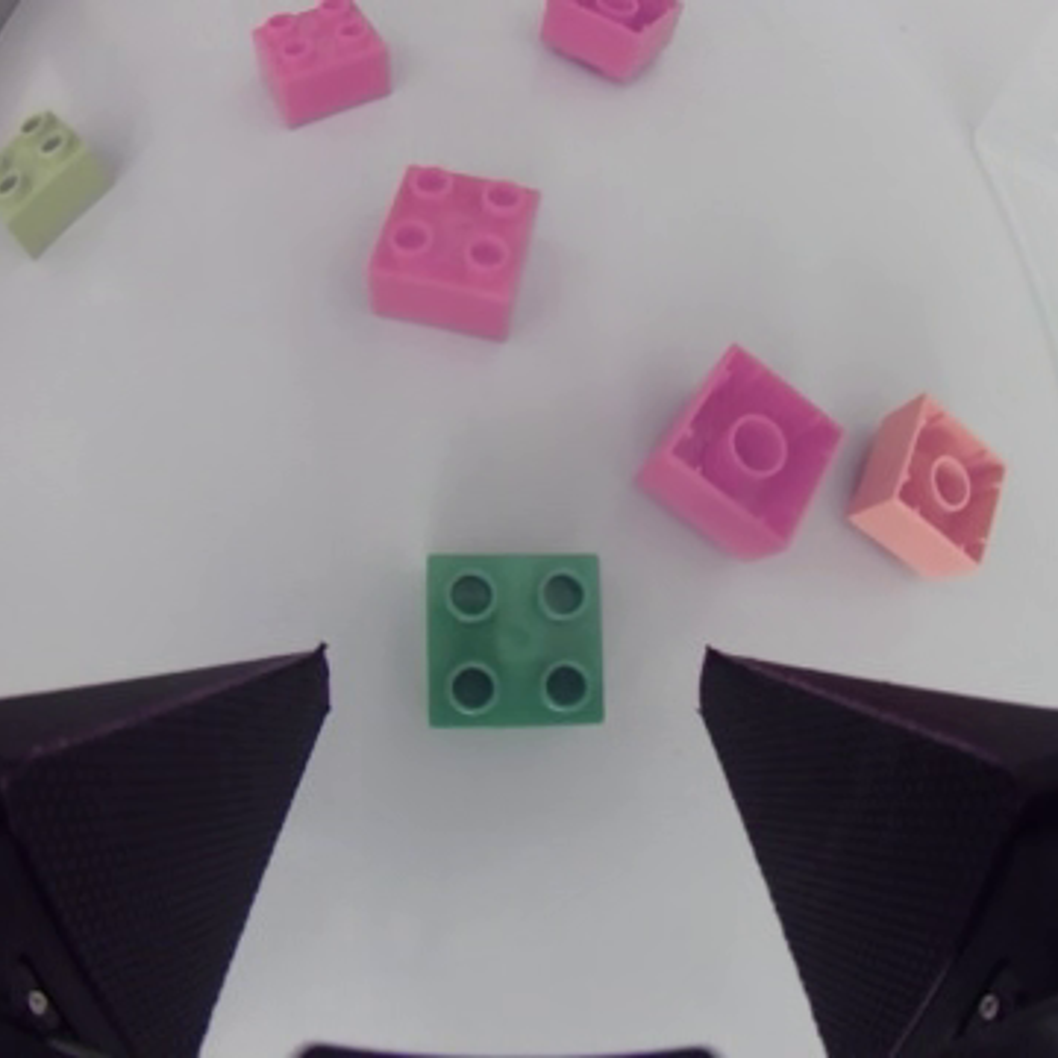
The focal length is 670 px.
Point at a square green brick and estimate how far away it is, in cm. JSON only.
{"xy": [512, 603], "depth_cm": 11.8}
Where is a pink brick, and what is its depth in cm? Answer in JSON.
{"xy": [736, 465], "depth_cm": 12.7}
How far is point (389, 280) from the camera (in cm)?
13.3
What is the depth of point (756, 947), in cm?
12.3
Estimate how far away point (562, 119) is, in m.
0.171
